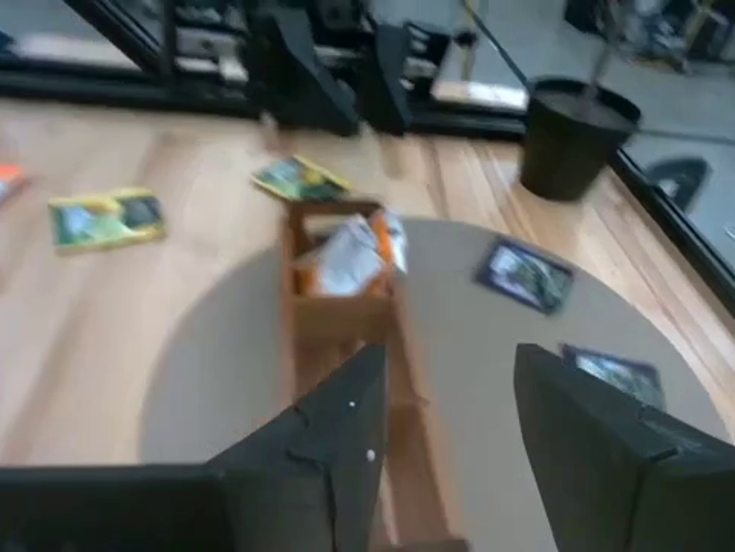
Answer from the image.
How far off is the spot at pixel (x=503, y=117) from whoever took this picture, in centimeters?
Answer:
approx. 62.4 cm
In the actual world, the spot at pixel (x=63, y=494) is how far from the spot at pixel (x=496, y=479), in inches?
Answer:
approx. 11.1 in
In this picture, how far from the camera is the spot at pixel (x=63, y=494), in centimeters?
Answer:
approx. 3.6 cm
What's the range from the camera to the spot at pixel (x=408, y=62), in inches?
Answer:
approx. 13.2 in
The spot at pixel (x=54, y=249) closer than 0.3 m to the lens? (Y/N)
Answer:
N
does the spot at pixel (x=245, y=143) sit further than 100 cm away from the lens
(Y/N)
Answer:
N
